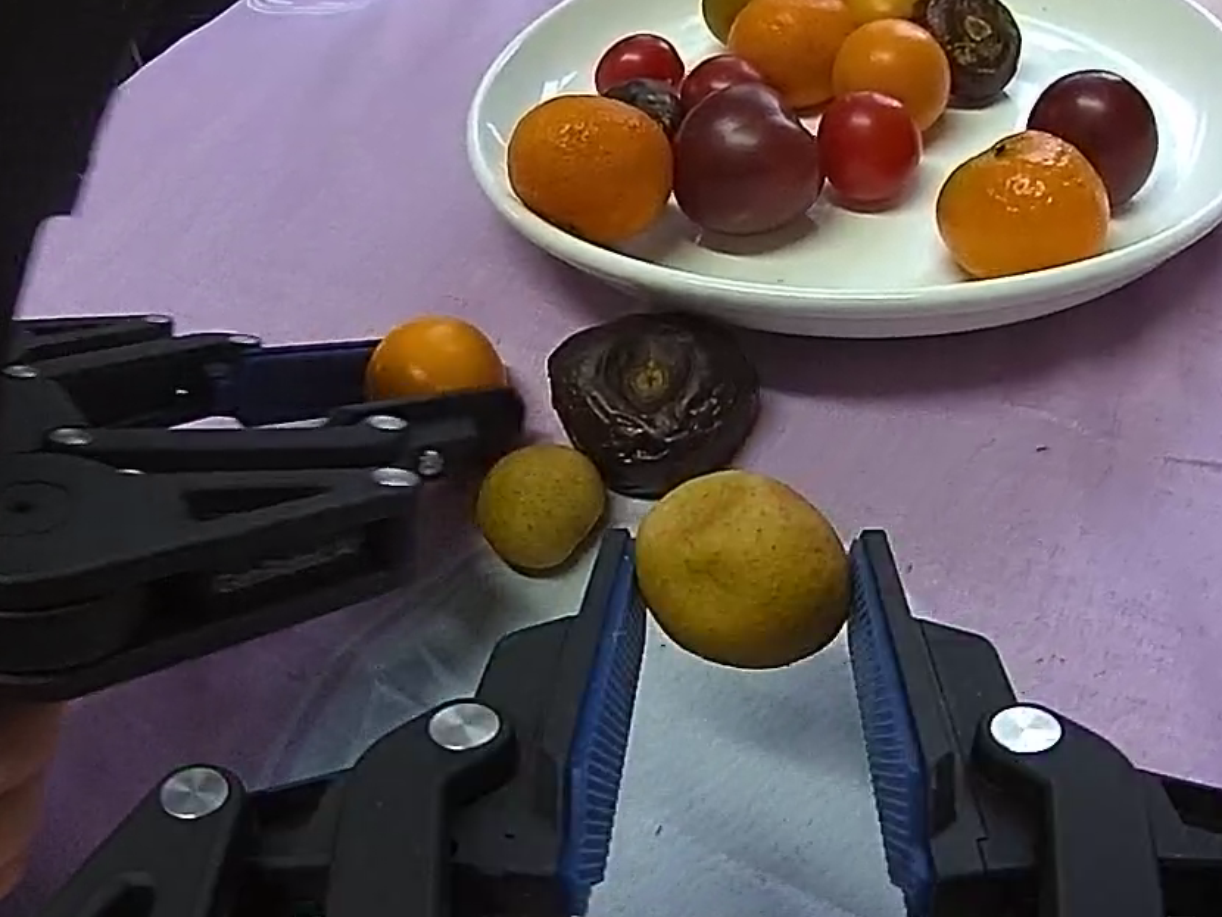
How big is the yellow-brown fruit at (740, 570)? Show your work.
Real span ~ 2.6 cm
Edge pixels: (636, 570), (848, 570)
Span in the image = 848 - 636 = 212 px
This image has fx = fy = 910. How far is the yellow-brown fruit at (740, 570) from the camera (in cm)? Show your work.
Distance = focal length * real span / span in the image = 910 * 2.6 / 212 = 11.2 cm
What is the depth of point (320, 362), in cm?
19.9
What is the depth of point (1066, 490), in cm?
18.9
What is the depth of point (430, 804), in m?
0.065
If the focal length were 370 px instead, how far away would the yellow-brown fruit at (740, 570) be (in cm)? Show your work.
Distance = focal length * real span / span in the image = 370 * 2.6 / 212 = 4.5 cm
